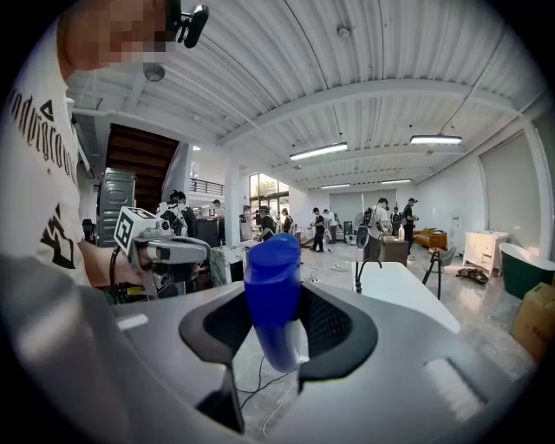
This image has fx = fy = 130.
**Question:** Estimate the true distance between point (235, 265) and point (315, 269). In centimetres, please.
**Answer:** Close to 197.2cm.

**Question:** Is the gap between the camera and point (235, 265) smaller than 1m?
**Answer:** no

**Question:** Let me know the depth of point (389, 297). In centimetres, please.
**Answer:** Approximately 84.5cm.

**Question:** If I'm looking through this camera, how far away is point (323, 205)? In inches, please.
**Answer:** It's roughly 205.6in from the lens.

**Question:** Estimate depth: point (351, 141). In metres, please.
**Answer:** Estimated at 2.451m.

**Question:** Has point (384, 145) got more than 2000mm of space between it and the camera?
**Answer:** yes

